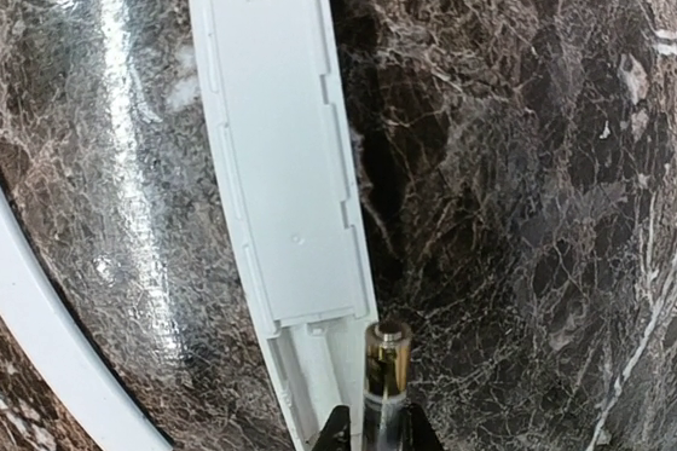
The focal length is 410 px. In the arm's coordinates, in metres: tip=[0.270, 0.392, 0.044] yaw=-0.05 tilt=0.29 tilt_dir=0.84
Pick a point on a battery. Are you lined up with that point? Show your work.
Battery: at (388, 337)
Spot straight below the gripper: (377, 421)
Error right in the image ≈ 0.001 m
Error up in the image ≈ 0.029 m
Image right, in the arm's axes = (cos(yaw), sin(yaw)) = (cos(-0.05), sin(-0.05)) = (0.999, -0.050)
Image up, in the arm's axes = (-sin(yaw), cos(yaw)) = (0.050, 0.999)
Move = error right · image right + error up · image up = 0.001 · (0.999, -0.050) + 0.029 · (0.050, 0.999) = (0.002, 0.029) m
New position = tip + move = (0.270, 0.392) + (0.002, 0.029) = (0.272, 0.421) m
Distance to move = √(0.002² + 0.029²) = 0.029 m
Lined up (within 0.02 m)? 0.029 ≥ 0.02, so no
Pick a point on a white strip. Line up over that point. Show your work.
White strip: at (33, 312)
Spot straight below the gripper: (377, 421)
Error right in the image ≈ -0.105 m
Error up in the image ≈ 0.019 m
Image right, in the arm's axes = (cos(yaw), sin(yaw)) = (cos(-0.05), sin(-0.05)) = (0.999, -0.050)
Image up, in the arm's axes = (-sin(yaw), cos(yaw)) = (0.050, 0.999)
Move = error right · image right + error up · image up = -0.105 · (0.999, -0.050) + 0.019 · (0.050, 0.999) = (-0.104, 0.024) m
New position = tip + move = (0.270, 0.392) + (-0.104, 0.024) = (0.166, 0.416) m
Distance to move = √((-0.104)² + 0.024²) = 0.107 m
Lined up before the move (within 0.02 m)? 0.107 ≥ 0.02, so no
